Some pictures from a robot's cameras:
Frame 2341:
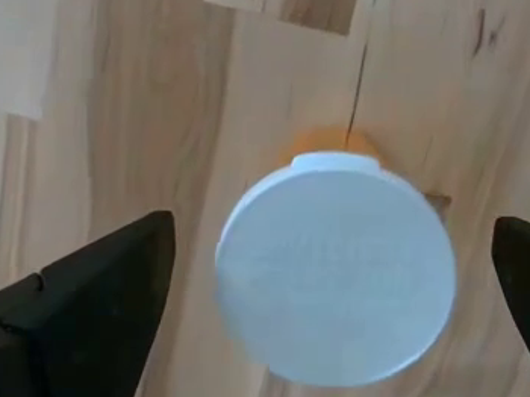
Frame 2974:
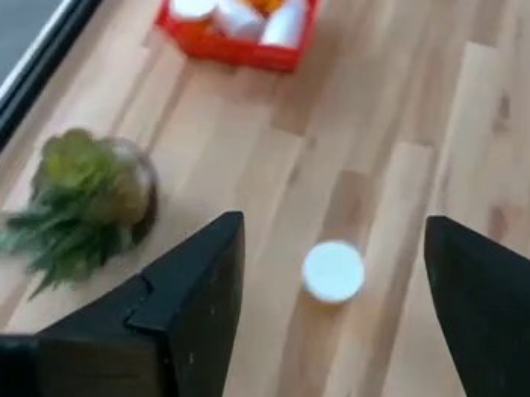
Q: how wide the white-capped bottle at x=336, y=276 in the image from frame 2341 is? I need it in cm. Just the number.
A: 4.4
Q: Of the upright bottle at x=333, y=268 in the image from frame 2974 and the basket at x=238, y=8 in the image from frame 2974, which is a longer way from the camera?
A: basket
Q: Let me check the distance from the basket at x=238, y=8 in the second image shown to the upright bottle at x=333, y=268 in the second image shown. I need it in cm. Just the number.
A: 27.6
